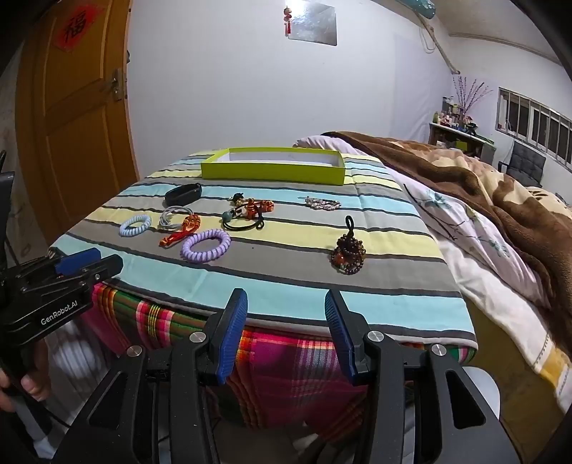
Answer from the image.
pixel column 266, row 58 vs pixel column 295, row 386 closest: pixel column 295, row 386
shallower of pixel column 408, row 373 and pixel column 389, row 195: pixel column 408, row 373
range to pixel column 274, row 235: 25 cm
